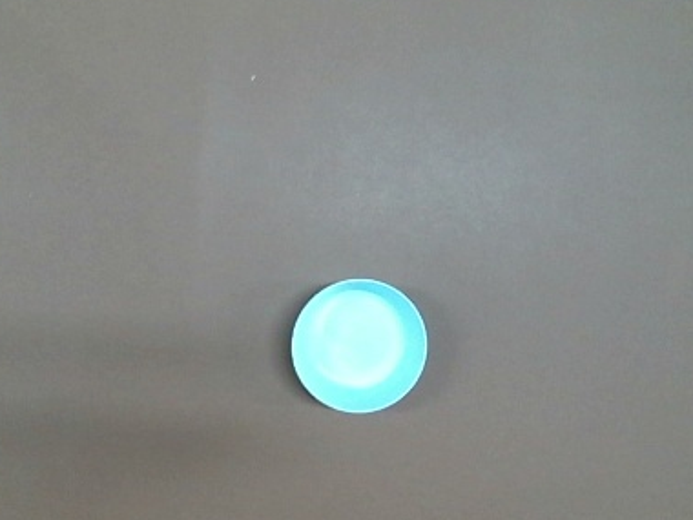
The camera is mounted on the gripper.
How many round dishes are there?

There is one round dish.

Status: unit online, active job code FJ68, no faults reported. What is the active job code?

The active job code is FJ68.

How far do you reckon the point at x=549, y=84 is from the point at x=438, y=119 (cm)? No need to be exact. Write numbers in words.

eleven centimetres

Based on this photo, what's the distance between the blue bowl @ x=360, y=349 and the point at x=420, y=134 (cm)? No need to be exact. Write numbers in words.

twenty-one centimetres

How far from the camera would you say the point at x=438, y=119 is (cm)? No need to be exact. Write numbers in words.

sixty-seven centimetres

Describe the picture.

A light blue, round, bowl-like dish sits on a plain grey-brown surface, seen from above.

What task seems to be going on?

No clear task is visible, as a light blue round dish is just sitting on a plain surface.

